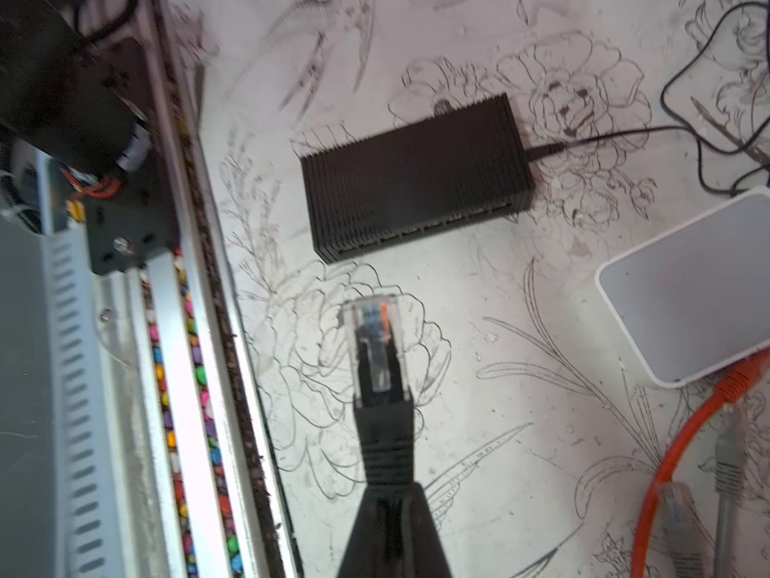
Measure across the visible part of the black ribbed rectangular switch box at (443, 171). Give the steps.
Physical span ≈ 13.7 cm
Edges: (309, 208), (523, 149)
Apparent span = √((523 − 309)² + (208 − 149)²) = 222 px
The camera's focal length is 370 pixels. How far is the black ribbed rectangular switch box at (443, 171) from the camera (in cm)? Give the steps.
Depth = focal length × physical span ÷ apparent span = 370 × 13.7 ÷ 222 = 22.8 cm
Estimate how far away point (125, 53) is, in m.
0.33
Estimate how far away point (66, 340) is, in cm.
28.2
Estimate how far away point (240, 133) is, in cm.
30.0
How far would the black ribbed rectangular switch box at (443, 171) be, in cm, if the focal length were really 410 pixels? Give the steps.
Depth = focal length × physical span ÷ apparent span = 410 × 13.7 ÷ 222 = 25.3 cm
